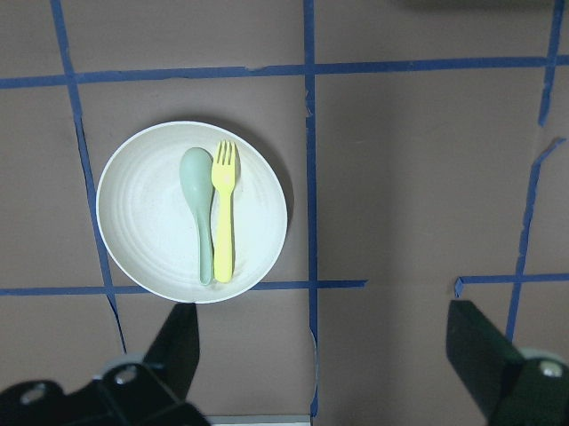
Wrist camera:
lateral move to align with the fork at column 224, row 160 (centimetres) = 8.7 left
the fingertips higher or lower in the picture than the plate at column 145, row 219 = lower
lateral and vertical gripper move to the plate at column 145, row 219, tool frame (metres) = 0.180 left and 0.032 down
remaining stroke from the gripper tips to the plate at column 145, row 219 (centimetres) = 29.5
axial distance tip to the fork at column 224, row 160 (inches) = 10.9
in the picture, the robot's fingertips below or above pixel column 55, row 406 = above
